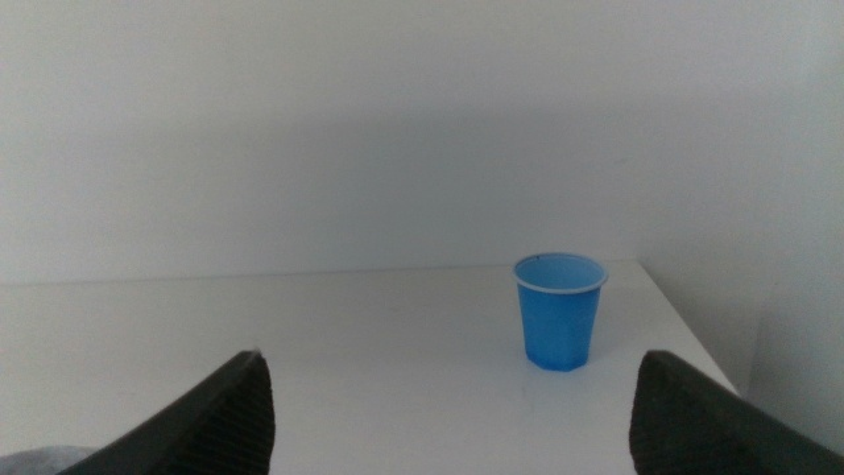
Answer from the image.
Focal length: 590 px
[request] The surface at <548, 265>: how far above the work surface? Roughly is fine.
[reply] 7 centimeters
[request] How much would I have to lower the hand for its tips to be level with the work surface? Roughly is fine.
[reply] 19 centimeters
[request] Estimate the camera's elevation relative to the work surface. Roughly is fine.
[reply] 26 centimeters
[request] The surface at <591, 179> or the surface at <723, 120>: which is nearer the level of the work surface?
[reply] the surface at <591, 179>
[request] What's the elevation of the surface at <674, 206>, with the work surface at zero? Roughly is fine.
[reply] 6 centimeters
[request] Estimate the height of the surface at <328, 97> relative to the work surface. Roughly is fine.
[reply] 20 centimeters
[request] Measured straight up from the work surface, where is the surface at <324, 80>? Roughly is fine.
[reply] 21 centimeters
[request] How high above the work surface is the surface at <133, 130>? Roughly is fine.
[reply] 17 centimeters
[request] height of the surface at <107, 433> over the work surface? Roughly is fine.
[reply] 0 centimeters
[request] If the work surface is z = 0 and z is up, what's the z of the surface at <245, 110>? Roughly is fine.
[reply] 19 centimeters
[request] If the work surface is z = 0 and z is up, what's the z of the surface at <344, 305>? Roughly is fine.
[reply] 0 centimeters
